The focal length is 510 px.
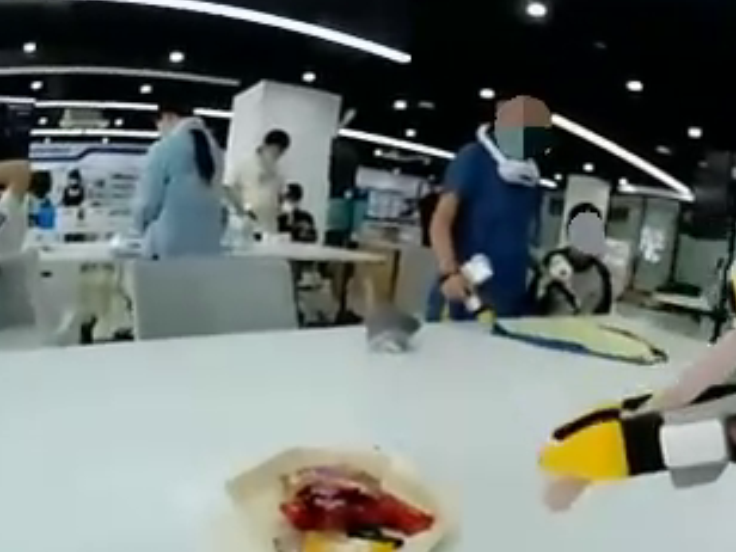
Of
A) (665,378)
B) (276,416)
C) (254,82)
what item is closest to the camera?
(276,416)

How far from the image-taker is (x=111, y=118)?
5.98 m

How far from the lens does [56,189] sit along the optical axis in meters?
5.73

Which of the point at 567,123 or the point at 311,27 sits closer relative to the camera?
the point at 311,27

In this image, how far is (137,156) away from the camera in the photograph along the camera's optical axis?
612.8 centimetres

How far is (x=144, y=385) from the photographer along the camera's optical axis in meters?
0.73

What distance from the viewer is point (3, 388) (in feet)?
2.14

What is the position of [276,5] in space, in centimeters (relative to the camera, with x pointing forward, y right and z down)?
(395.5, -84.5, -238.7)

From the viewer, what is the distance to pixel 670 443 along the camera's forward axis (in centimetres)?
19.6

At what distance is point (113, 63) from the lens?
16.430ft

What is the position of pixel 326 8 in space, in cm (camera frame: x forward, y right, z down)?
(397.9, -41.2, -234.7)

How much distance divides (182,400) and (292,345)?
0.37m

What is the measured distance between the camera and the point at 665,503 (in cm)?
48.9

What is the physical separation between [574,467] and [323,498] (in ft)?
0.86

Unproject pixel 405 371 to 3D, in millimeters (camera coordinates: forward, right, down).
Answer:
(937, 69, 179)

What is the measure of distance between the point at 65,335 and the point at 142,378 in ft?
3.64

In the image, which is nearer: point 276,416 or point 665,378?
point 276,416

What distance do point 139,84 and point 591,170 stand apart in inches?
228.77

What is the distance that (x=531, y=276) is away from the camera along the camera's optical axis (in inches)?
67.17

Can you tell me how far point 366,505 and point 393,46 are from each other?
15.359ft

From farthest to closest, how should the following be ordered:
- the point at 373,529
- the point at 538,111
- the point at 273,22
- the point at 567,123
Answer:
the point at 567,123 → the point at 273,22 → the point at 538,111 → the point at 373,529

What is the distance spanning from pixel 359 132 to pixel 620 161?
323.4 cm
